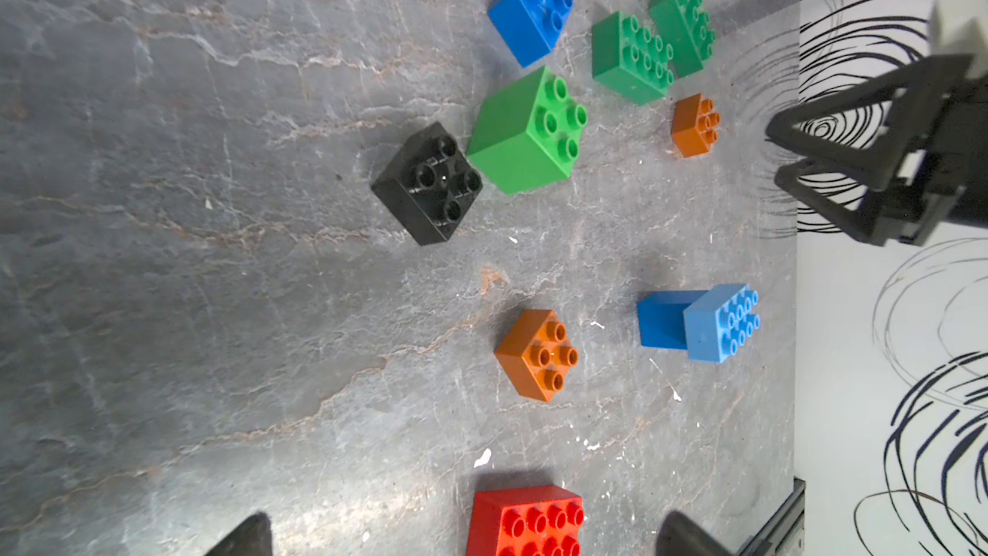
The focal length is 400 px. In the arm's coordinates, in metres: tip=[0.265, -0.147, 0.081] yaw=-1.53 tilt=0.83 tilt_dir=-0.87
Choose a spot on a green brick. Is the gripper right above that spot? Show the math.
Green brick: at (531, 120)
Where the gripper would land: (334, 448)
Offset right in the picture ≈ 0.066 m
Offset up in the picture ≈ 0.119 m
Picture right, in the arm's axes = (cos(yaw), sin(yaw)) = (cos(-1.53), sin(-1.53)) = (0.041, -0.999)
Picture up, in the arm's axes = (-sin(yaw), cos(yaw)) = (0.999, 0.041)
Move = offset right · picture right + offset up · picture up = 0.066 · (0.041, -0.999) + 0.119 · (0.999, 0.041) = (0.122, -0.061) m
Goal = tip + move = (0.265, -0.147) + (0.122, -0.061) = (0.387, -0.208) m
Length of the move = √(0.122² + (-0.061)²) = 0.136 m
Lined up (within 0.02 m)? 0.136 ≥ 0.02, so no
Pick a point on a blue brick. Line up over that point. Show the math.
Blue brick: at (531, 7)
Where the gripper would land: (334, 448)
Offset right in the picture ≈ 0.088 m
Offset up in the picture ≈ 0.181 m
Picture right, in the arm's axes = (cos(yaw), sin(yaw)) = (cos(-1.53), sin(-1.53)) = (0.041, -0.999)
Picture up, in the arm's axes = (-sin(yaw), cos(yaw)) = (0.999, 0.041)
Move = offset right · picture right + offset up · picture up = 0.088 · (0.041, -0.999) + 0.181 · (0.999, 0.041) = (0.184, -0.080) m
Goal = tip + move = (0.265, -0.147) + (0.184, -0.080) = (0.449, -0.227) m
Length of the move = √(0.184² + (-0.080)²) = 0.201 m
Lined up before moving (within 0.02 m)? 0.201 ≥ 0.02, so no
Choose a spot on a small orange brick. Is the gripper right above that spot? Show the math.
Small orange brick: at (695, 117)
Where the gripper would land: (334, 448)
Offset right in the picture ≈ 0.286 m
Offset up in the picture ≈ 0.186 m
Picture right, in the arm's axes = (cos(yaw), sin(yaw)) = (cos(-1.53), sin(-1.53)) = (0.041, -0.999)
Picture up, in the arm's axes = (-sin(yaw), cos(yaw)) = (0.999, 0.041)
Move = offset right · picture right + offset up · picture up = 0.286 · (0.041, -0.999) + 0.186 · (0.999, 0.041) = (0.198, -0.278) m
Goal = tip + move = (0.265, -0.147) + (0.198, -0.278) = (0.463, -0.425) m
Length of the move = √(0.198² + (-0.278)²) = 0.341 m
Lined up (within 0.02 m)? 0.341 ≥ 0.02, so no
